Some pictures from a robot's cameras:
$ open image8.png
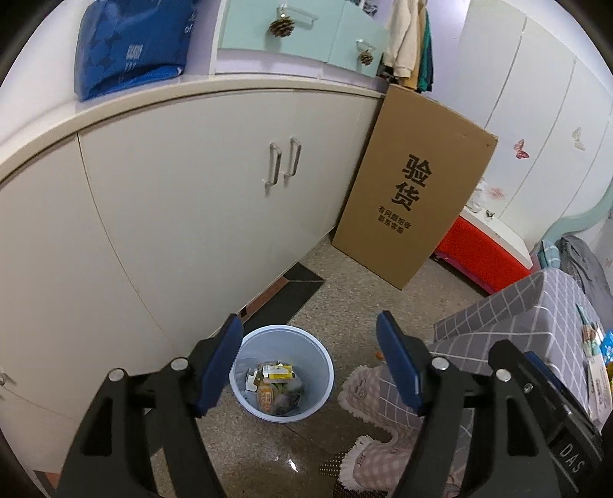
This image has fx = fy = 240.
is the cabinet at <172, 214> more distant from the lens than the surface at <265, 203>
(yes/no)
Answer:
no
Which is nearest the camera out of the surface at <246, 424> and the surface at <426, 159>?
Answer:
It's the surface at <246, 424>.
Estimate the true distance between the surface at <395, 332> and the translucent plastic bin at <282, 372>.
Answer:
The distance is about 0.681m.
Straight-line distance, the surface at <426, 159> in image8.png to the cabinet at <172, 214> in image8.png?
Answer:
Somewhere around 0.814m.
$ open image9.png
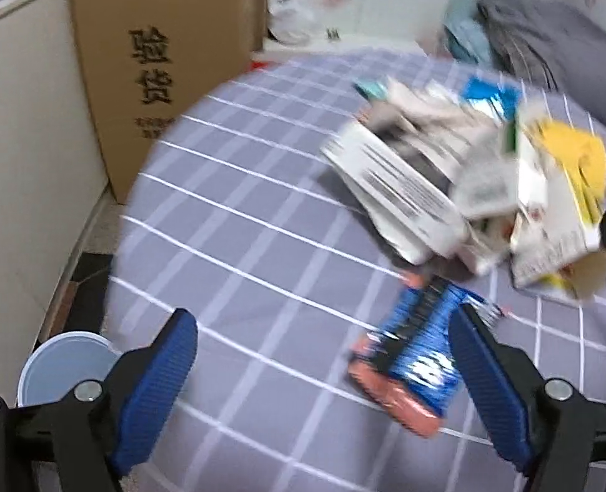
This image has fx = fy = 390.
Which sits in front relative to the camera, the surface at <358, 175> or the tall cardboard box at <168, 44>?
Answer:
That would be the surface at <358, 175>.
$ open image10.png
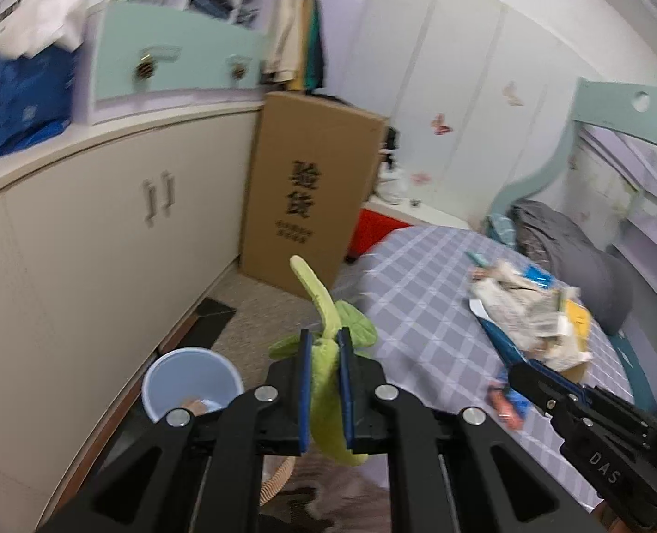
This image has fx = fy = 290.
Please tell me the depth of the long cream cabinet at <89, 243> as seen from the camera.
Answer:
The camera is 0.422m from the long cream cabinet at <89, 243>.
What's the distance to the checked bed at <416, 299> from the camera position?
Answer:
0.308m from the camera.
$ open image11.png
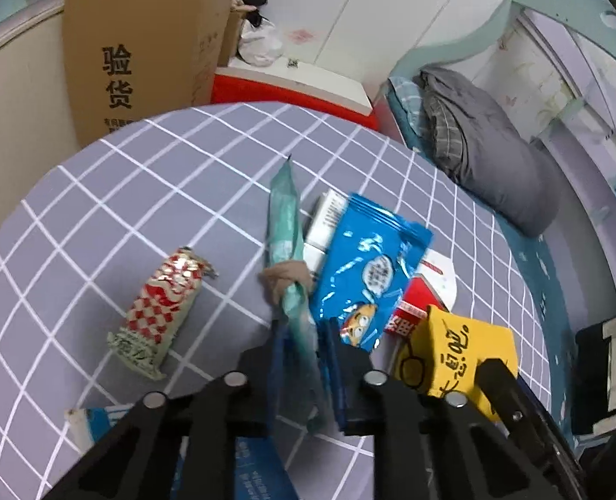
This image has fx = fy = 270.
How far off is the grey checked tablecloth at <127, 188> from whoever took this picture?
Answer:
Looks like 0.135m.
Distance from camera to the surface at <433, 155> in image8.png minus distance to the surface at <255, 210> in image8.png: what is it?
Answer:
The surface at <433, 155> in image8.png is 0.174m farther back.
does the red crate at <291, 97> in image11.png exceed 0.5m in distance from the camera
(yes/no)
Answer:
yes
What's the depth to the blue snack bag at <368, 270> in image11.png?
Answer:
I'd estimate 0.134m.
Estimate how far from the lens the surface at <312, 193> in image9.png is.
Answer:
That's 0.253m.
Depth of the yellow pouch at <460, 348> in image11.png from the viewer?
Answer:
Its depth is about 0.115m.
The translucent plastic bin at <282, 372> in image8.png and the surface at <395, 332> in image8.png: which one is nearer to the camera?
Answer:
The surface at <395, 332> in image8.png.
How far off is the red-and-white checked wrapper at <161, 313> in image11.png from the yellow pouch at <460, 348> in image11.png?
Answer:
Roughly 0.149m in a straight line.
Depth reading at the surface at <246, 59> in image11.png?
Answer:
0.896m or so.
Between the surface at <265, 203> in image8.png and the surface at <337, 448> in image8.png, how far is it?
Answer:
Around 0.784m.
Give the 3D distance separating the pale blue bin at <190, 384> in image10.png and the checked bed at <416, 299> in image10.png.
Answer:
Around 0.712m, point to point.
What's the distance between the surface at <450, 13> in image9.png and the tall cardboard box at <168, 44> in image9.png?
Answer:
Somewhere around 1.205m.
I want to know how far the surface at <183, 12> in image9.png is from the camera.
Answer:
Looks like 0.755m.
